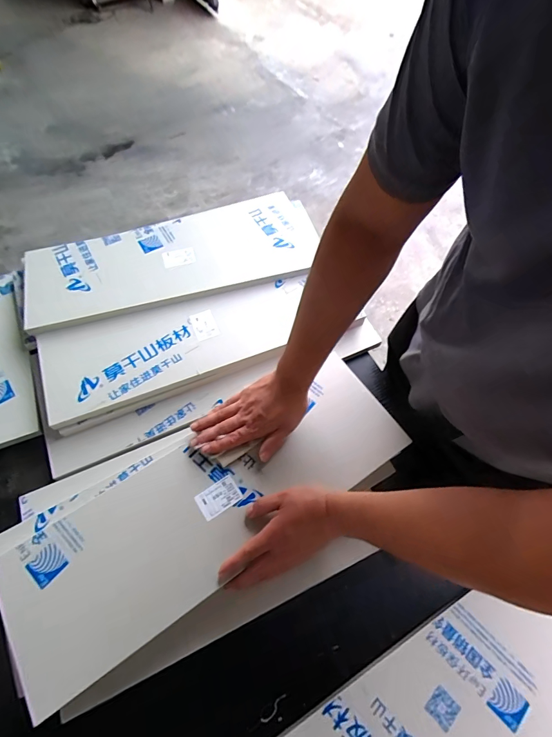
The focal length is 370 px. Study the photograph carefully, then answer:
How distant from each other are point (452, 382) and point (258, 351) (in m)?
0.348

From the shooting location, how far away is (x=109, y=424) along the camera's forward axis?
2.062 feet

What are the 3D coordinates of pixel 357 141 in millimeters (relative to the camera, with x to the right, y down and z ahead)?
(439, -1214, 1986)

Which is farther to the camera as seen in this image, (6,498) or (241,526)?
(6,498)

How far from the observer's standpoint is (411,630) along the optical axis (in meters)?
0.509

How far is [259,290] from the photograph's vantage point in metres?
0.723

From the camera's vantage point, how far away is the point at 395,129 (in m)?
0.307

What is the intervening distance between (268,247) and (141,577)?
0.601m

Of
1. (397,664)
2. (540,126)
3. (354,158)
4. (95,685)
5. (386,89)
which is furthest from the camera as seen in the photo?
(386,89)

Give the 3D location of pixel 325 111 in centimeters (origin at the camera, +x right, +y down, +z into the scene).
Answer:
(27.7, -143.3, 206.8)

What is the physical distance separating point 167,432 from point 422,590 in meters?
0.456

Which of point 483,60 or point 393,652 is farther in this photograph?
point 393,652

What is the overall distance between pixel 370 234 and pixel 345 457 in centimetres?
31.9

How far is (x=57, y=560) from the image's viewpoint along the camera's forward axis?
1.588ft

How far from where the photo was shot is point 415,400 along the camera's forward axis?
566 mm

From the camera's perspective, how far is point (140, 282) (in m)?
0.691

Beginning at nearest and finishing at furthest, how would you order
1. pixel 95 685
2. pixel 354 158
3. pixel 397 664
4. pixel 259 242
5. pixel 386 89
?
1. pixel 95 685
2. pixel 397 664
3. pixel 259 242
4. pixel 354 158
5. pixel 386 89

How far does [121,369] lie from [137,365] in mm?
28

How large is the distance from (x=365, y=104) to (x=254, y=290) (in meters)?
2.070

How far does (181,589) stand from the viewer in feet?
1.552

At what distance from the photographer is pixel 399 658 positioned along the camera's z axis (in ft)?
1.608

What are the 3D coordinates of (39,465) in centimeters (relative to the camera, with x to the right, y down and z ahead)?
(-39.8, 16.3, 62.3)

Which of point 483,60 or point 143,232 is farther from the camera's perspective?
point 143,232
